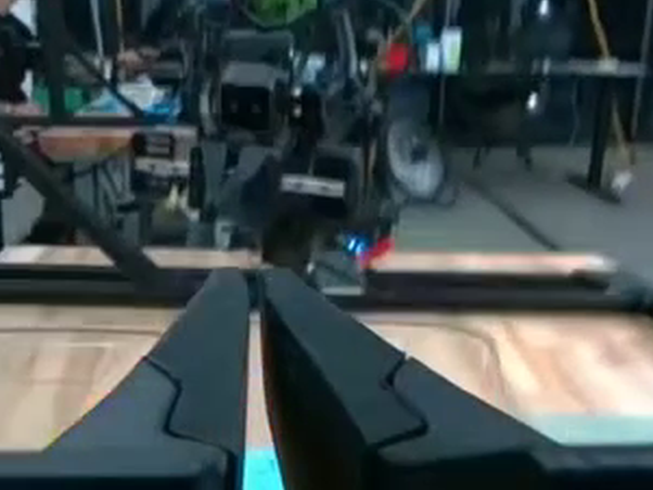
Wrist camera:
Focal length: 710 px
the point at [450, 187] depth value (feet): 15.6
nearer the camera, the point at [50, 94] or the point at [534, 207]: point at [50, 94]
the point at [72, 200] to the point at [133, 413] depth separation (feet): 2.1
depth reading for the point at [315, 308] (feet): 0.3
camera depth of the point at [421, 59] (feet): 14.7
